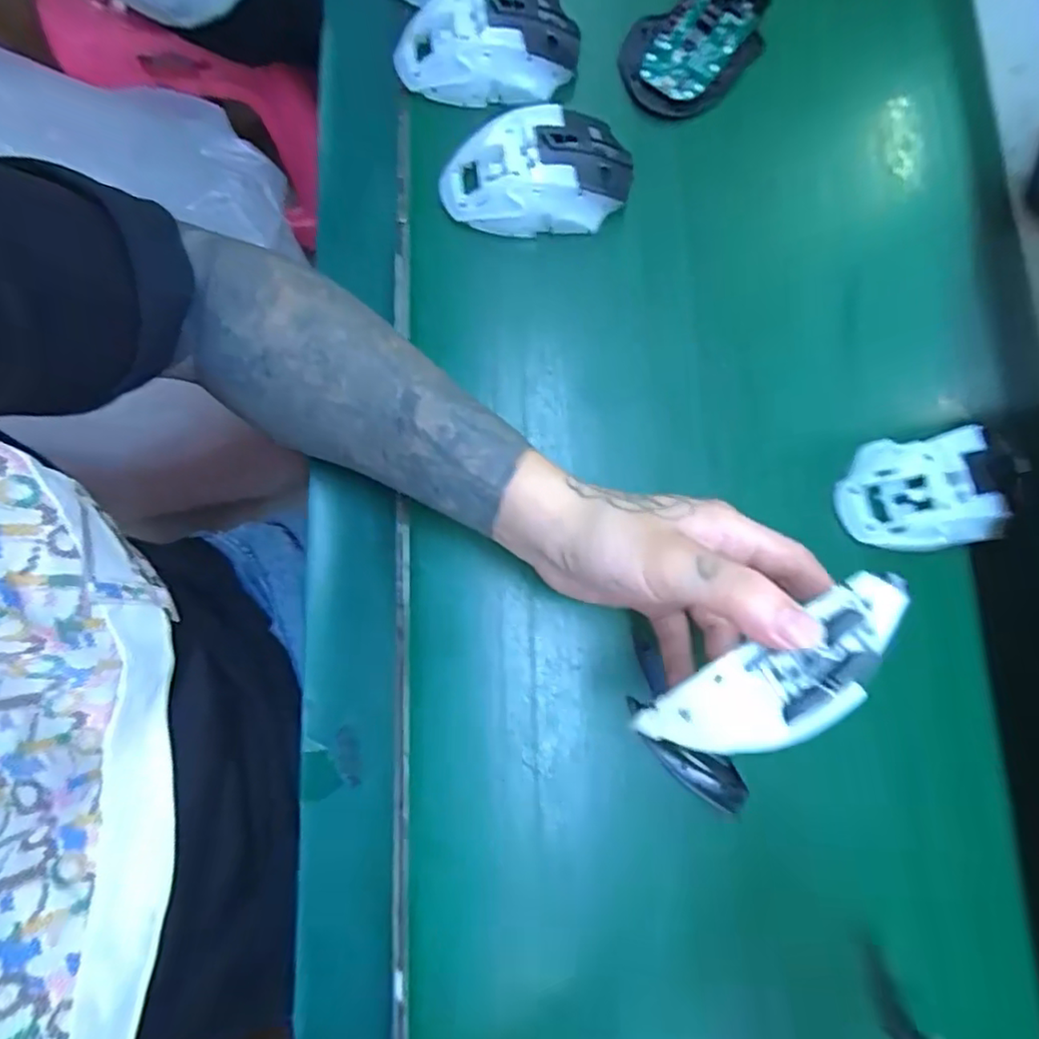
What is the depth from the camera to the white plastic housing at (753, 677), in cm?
22.2
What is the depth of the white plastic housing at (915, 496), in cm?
35.6
